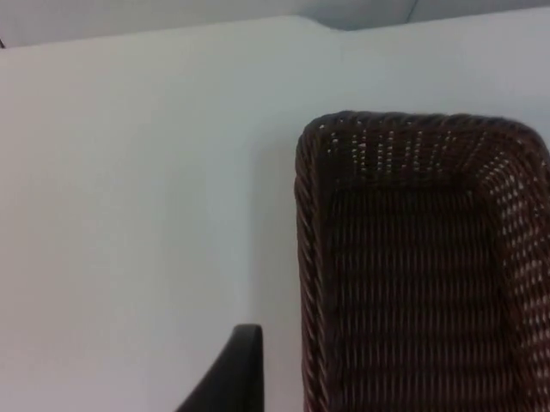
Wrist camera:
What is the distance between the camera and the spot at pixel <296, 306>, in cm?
about 39.9 cm
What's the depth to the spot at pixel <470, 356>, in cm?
about 38.8 cm
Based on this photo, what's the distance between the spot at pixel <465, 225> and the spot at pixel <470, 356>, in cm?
about 10.4 cm
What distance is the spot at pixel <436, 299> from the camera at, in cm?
about 40.0 cm
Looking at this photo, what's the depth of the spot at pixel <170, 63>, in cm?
about 48.0 cm
